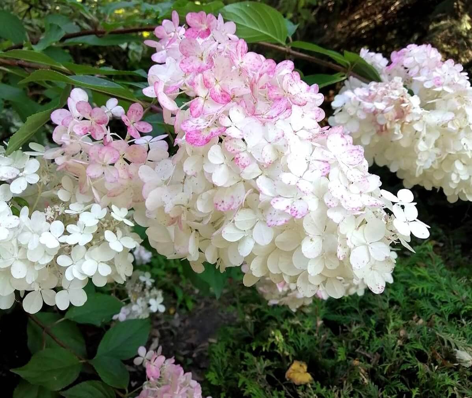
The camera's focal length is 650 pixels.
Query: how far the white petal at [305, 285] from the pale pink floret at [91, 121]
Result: 21.6 cm
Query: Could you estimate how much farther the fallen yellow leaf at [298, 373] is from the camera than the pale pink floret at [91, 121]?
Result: 30.9 cm
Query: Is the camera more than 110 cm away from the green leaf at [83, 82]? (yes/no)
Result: no
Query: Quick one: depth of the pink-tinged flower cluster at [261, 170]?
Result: 47.2 cm
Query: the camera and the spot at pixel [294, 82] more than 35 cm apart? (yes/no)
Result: yes
